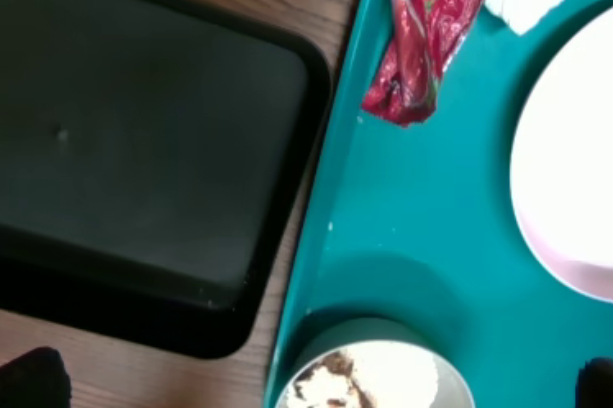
Measure the sideways offset of the black tray seen at 66,120 from the jaws.
(1) left by 14 centimeters (2) right by 14 centimeters
1
If the gripper moves 40 centimeters in the direction it points, is it still short of the black tray seen at 66,120, or not?
(1) No (2) Yes
1
